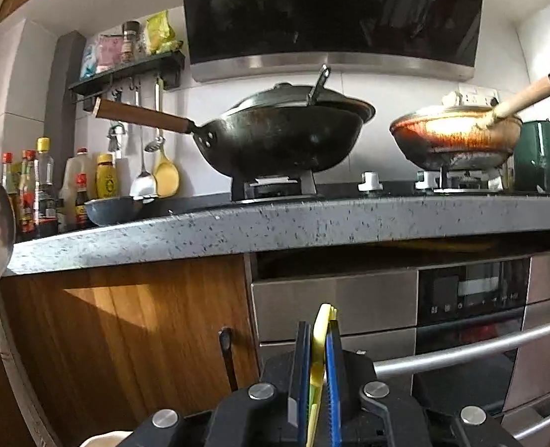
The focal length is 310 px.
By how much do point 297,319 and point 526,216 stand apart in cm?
32.3

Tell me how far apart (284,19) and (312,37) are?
0.099 m

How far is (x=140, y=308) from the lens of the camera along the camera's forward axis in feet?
1.167

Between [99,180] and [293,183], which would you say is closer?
[293,183]

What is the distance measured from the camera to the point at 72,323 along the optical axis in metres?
0.364

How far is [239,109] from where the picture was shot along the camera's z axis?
0.486 meters

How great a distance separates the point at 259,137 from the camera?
49.7 centimetres

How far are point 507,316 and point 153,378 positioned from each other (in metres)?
0.516

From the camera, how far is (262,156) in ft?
1.709

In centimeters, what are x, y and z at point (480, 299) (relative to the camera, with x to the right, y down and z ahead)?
(27.4, 9.7, 33.5)

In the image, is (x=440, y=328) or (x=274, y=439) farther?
(x=440, y=328)

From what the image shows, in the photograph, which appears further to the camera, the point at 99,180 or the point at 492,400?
the point at 99,180

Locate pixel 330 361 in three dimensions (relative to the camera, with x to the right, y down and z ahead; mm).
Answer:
(17, 44, 90)

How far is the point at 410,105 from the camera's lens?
86.3 centimetres

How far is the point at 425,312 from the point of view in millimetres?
341

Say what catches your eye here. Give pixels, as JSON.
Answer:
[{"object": "yellow-green plastic utensil", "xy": [319, 329]}]

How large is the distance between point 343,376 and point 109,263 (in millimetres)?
326

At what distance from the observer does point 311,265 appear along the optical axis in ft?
1.239
